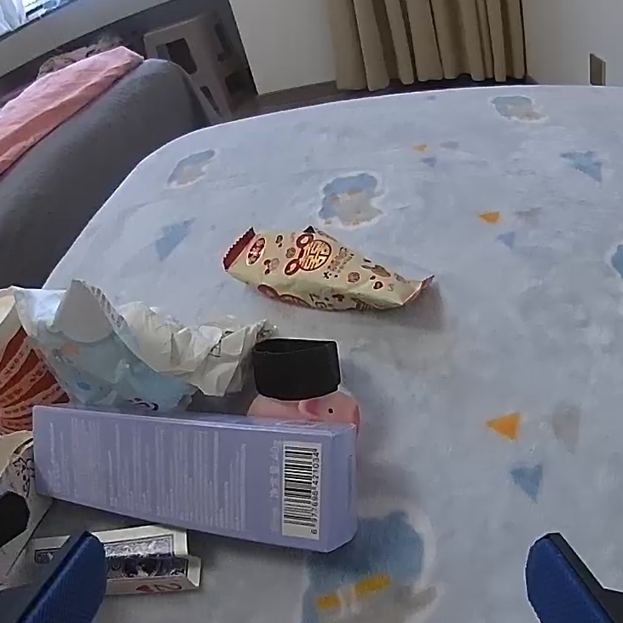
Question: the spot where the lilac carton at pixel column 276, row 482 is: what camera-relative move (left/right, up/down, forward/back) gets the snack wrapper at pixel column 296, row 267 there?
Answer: left by 2mm, down by 104mm, back by 112mm

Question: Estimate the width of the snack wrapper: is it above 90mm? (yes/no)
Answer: no

